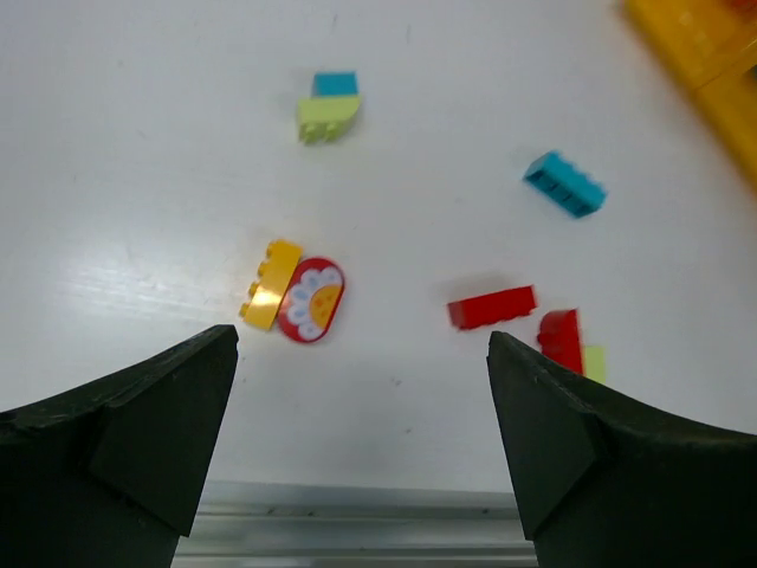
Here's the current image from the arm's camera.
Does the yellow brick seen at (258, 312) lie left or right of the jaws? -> Left
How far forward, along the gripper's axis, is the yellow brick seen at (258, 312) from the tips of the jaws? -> 10.8 centimeters
